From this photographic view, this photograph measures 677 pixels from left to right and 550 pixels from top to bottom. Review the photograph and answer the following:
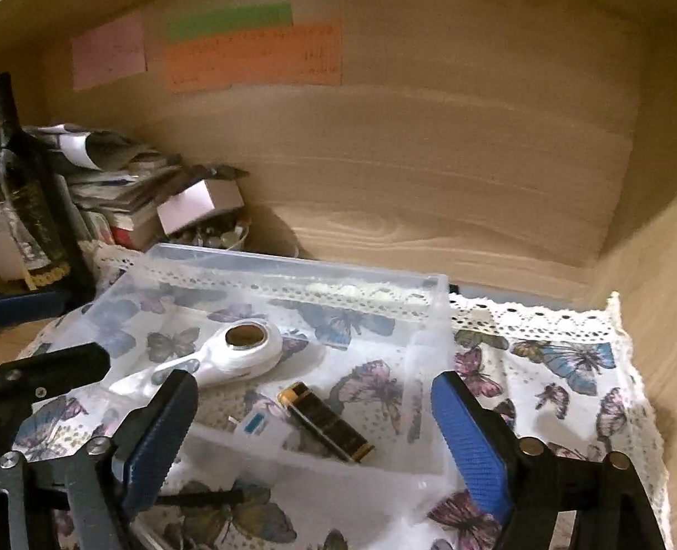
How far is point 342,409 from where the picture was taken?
0.24 m

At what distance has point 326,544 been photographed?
15.6cm

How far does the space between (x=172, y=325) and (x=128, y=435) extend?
25.8 cm

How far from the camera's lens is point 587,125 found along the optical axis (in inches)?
9.90

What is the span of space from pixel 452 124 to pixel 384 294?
181 mm

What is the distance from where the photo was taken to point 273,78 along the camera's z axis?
1.000ft

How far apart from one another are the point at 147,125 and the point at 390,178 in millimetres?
309

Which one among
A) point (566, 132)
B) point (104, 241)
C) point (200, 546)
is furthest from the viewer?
point (104, 241)

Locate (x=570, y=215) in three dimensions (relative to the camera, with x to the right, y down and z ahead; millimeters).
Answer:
(255, -67, 308)

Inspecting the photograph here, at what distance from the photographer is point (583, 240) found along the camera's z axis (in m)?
0.32

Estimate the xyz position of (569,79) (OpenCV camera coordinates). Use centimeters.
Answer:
(22.5, -18.9, 23.3)

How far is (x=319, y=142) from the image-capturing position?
33.7 centimetres

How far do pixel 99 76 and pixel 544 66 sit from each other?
1.725 feet

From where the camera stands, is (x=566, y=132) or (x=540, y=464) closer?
(x=540, y=464)

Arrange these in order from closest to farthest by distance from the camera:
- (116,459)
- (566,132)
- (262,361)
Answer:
(116,459), (262,361), (566,132)

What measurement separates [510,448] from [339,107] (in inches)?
12.68

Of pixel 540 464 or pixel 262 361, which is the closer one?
pixel 540 464

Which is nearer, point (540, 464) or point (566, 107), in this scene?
point (540, 464)

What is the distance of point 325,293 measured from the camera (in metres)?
0.34

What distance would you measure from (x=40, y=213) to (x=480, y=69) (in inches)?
17.82

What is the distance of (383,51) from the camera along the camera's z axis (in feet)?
0.89

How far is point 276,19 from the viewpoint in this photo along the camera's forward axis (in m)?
0.27

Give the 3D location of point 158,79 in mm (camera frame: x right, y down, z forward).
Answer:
(-208, -238, 319)
